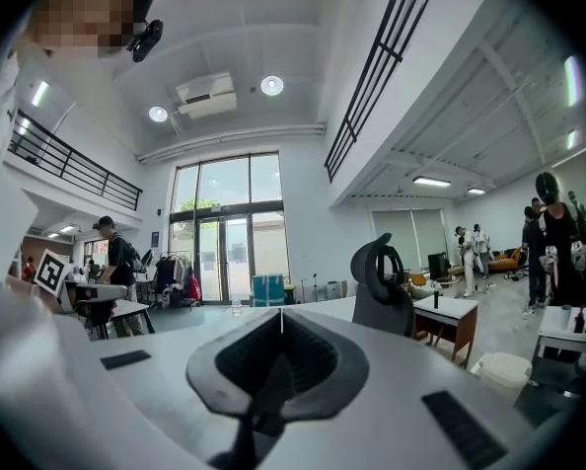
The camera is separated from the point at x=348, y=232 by 3.57 metres.
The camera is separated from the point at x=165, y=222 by 3.25 metres.
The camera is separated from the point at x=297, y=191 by 3.66 metres.
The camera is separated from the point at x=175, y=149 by 3.23 metres.
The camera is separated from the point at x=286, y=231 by 3.48 metres.
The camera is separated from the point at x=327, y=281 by 3.33 metres.
